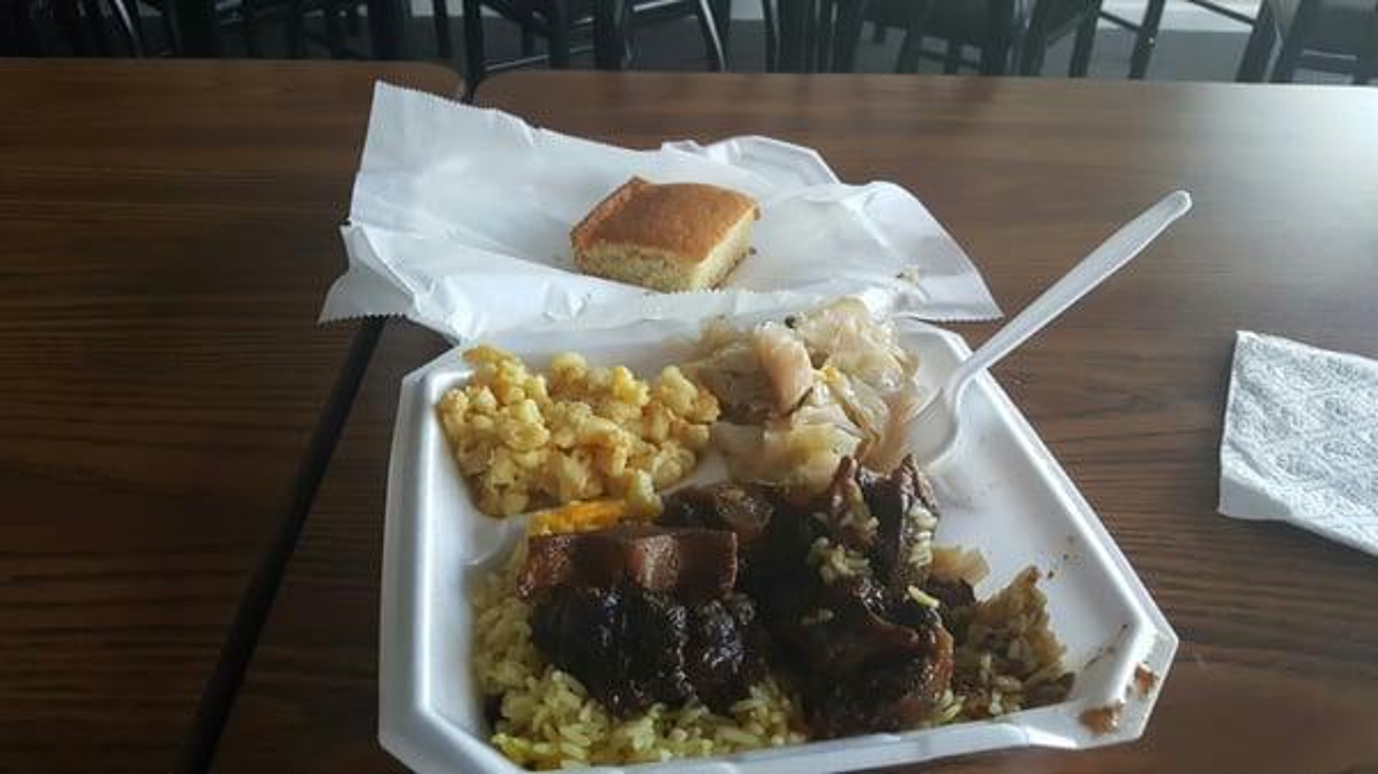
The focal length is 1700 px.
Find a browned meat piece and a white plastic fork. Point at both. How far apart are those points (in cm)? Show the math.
Browned meat piece: at (648, 646), depth ≈ 48.9 cm
White plastic fork: at (1034, 318), depth ≈ 58.8 cm
Offset in the image plane ≈ 16.4 cm
Depth offset = 58.8 − 48.9 = 9.9 cm
Straight-line distance = √(offset in the image plane² + depth offset²) = √(16.4² + 9.9²) = 19.2 cm
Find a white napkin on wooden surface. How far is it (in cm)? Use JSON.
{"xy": [1303, 439], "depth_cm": 60.5}
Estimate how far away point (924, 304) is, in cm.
67.5
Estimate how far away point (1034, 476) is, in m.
0.55
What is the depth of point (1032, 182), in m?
0.77
